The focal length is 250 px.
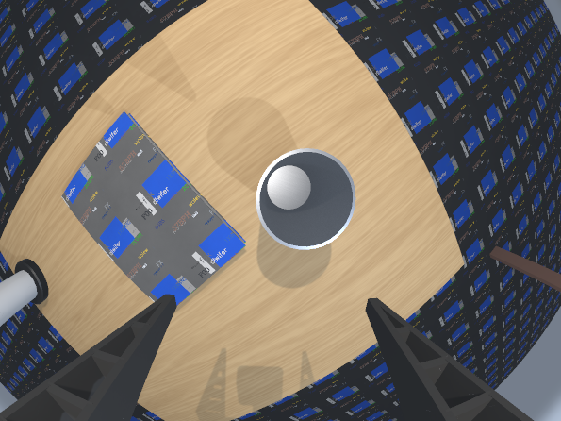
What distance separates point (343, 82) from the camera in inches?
11.82

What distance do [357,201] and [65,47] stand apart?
5.410ft

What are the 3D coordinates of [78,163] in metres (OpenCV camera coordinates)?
(-0.295, -0.068, 0.275)

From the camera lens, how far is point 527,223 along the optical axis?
140.0cm

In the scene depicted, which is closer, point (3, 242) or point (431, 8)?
point (3, 242)

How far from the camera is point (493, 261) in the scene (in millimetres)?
1392

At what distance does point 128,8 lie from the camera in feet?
2.68

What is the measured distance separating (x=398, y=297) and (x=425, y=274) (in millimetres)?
65

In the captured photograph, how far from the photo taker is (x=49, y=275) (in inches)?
11.73

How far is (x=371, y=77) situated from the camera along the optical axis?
303mm

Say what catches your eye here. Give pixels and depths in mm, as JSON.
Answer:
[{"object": "book", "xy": [149, 214], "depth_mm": 287}, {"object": "cup", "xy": [305, 198], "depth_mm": 321}]

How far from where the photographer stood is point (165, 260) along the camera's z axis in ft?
0.99

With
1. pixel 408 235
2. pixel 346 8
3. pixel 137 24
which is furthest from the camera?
pixel 346 8

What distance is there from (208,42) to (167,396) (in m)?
0.63

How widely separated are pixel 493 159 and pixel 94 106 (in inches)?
77.70

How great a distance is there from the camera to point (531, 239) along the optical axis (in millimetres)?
1451

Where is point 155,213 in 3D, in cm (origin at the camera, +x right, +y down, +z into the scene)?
(-15.9, 0.5, 28.8)

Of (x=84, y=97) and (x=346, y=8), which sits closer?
(x=84, y=97)
